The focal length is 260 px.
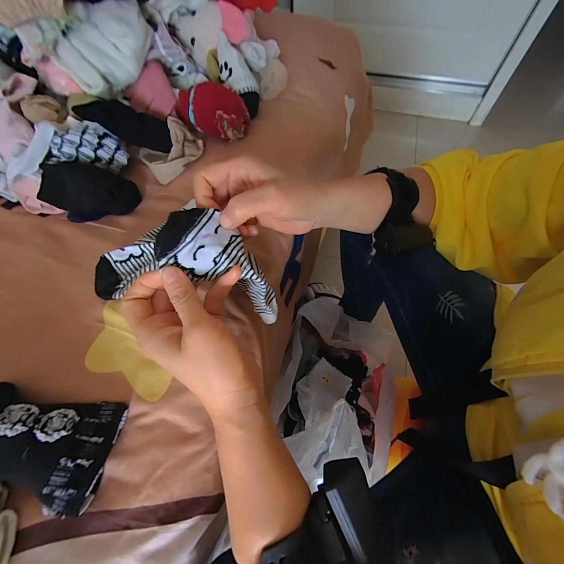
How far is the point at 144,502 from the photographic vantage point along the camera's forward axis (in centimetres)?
20.5

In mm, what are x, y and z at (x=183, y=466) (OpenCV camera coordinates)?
(-84, 158, 225)

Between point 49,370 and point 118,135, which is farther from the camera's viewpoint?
point 118,135

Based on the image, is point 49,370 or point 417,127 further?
point 417,127

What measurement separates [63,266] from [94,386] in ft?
0.496

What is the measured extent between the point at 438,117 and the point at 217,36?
1.354 meters

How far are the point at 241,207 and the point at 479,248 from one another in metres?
0.291

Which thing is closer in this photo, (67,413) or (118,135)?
(67,413)

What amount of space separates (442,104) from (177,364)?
1.657 metres

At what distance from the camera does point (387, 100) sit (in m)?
1.243

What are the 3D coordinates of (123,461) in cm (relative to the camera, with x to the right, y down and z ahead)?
(-13.0, 14.7, 21.6)

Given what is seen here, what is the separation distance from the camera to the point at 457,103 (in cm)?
126.6

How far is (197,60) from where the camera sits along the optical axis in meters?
0.432

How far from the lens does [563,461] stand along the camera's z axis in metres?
0.094

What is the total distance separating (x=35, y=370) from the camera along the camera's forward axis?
0.247 meters

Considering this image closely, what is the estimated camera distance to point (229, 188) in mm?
244

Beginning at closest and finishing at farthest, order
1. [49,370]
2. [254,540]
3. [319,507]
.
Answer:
[254,540]
[319,507]
[49,370]

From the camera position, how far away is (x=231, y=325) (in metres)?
0.285

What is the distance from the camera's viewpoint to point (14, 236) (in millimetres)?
331

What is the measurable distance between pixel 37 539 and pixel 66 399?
94mm

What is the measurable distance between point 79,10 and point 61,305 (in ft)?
1.219

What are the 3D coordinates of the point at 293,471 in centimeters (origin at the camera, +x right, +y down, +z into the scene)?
(0.8, 14.0, 19.5)

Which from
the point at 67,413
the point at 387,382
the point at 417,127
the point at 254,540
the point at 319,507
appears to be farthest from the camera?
the point at 417,127
